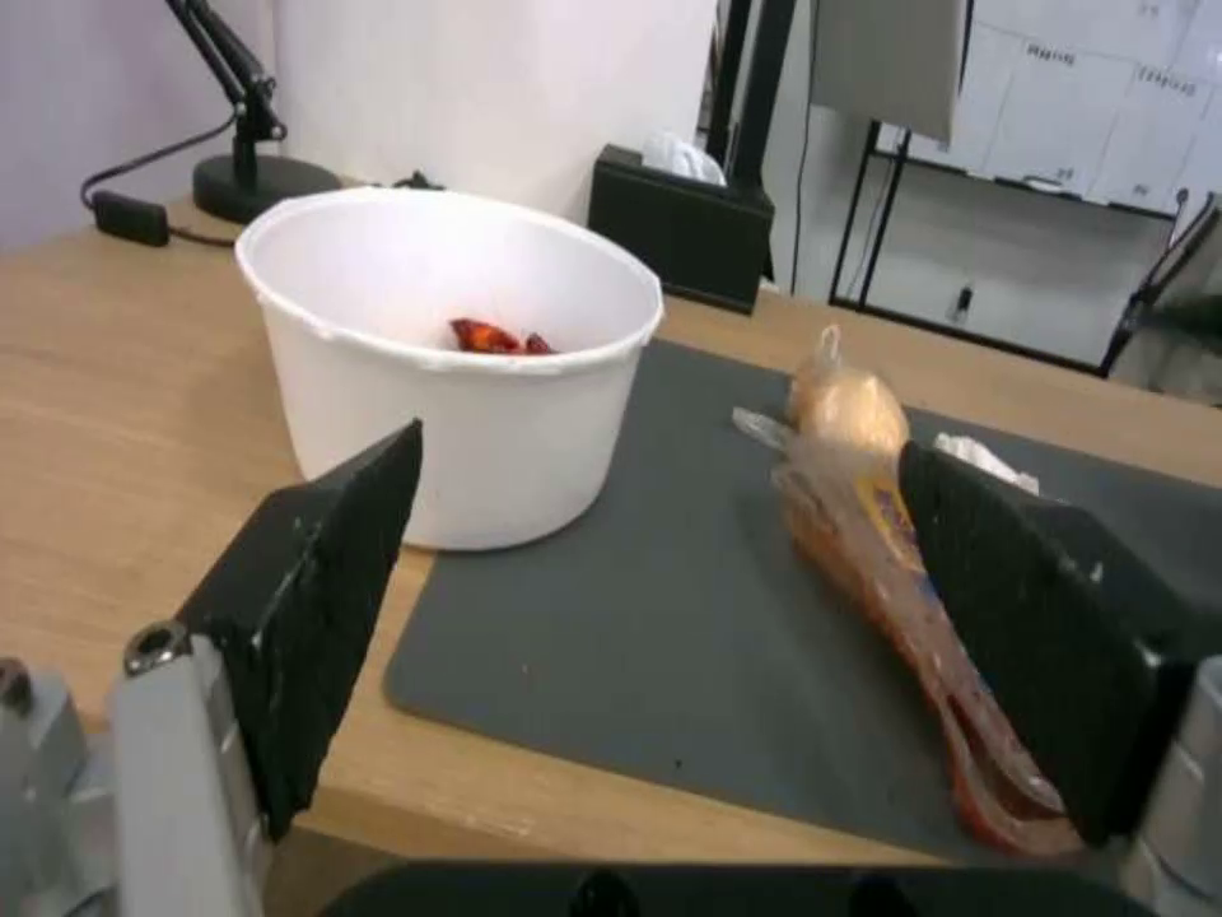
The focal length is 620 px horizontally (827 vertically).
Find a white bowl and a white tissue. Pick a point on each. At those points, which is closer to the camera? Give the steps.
White bowl: pixel (363, 275), depth: about 40.4 cm
White tissue: pixel (668, 154), depth: about 71.2 cm
Comparison: 40.4 < 71.2
Closer: white bowl
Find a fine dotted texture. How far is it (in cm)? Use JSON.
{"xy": [660, 641], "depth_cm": 30.1}
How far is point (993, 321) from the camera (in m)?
3.02
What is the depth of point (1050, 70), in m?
2.50
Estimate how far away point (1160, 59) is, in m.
2.45
